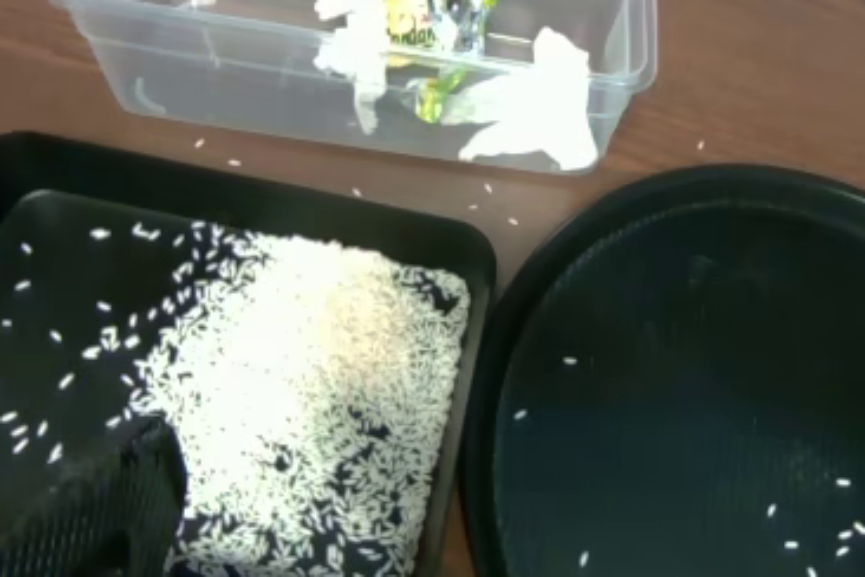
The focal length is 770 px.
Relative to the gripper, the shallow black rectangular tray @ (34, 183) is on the left.
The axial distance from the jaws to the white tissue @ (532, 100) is 0.334 meters.
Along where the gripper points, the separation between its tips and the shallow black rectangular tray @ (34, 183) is 0.295 meters.
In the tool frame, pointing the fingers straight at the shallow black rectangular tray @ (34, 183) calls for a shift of 0.274 meters to the left and 0.108 meters down.
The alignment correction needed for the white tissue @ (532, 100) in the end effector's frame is 0.007 meters to the left and 0.075 meters down.
